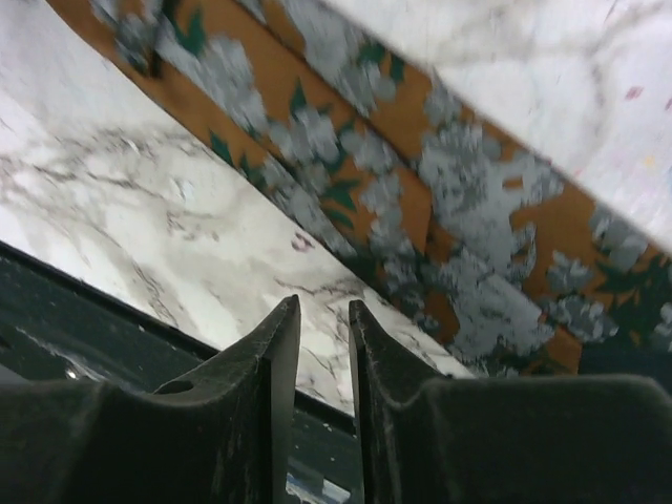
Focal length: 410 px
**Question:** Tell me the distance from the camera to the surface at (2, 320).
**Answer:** 0.311 m

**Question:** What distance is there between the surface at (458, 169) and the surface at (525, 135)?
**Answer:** 0.021 m

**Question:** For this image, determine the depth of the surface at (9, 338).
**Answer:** 0.318 m

